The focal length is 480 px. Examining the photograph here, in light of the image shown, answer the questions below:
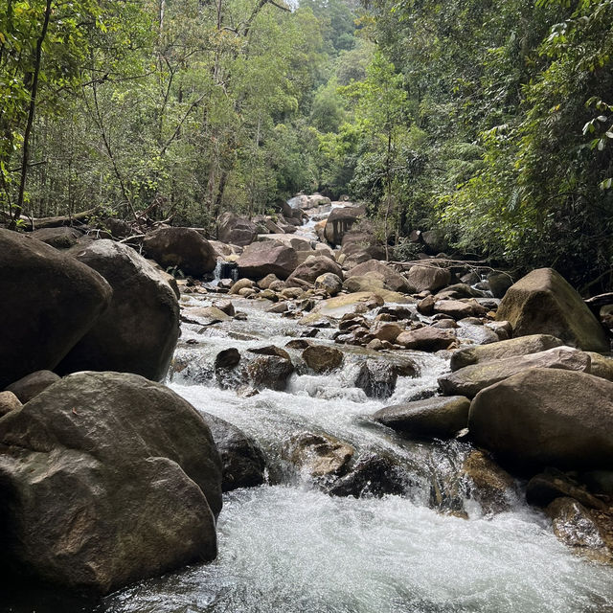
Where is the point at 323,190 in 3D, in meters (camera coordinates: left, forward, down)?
(-1.38, 39.28, -9.59)

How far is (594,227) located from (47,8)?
9667 millimetres

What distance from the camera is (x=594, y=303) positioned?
10.0 meters

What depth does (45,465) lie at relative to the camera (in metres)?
2.66

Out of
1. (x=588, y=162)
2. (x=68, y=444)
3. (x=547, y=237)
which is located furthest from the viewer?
(x=547, y=237)

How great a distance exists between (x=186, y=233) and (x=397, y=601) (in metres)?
14.7

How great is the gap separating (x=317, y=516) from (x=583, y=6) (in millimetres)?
6808

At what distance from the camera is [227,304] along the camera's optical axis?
12078mm

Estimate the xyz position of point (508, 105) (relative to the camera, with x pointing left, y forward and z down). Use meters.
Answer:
(-5.64, 13.34, -5.61)

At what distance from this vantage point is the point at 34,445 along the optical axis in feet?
9.07

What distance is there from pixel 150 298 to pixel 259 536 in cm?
287

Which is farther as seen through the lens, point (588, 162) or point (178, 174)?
point (178, 174)

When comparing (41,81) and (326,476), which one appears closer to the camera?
(326,476)

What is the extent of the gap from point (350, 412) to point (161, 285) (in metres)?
2.86

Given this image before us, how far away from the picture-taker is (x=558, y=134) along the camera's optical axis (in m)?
8.10

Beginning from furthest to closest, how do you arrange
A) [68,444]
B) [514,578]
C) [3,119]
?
[3,119] → [514,578] → [68,444]

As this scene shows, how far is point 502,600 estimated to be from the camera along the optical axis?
3.03 m

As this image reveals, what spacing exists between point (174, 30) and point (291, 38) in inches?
343

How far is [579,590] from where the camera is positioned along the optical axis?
10.3 feet

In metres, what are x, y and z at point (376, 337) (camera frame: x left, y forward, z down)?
(-1.41, 9.54, 0.62)

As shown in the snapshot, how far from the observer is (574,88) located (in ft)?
25.5

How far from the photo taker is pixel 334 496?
4.33 metres

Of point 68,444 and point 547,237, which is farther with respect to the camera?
point 547,237
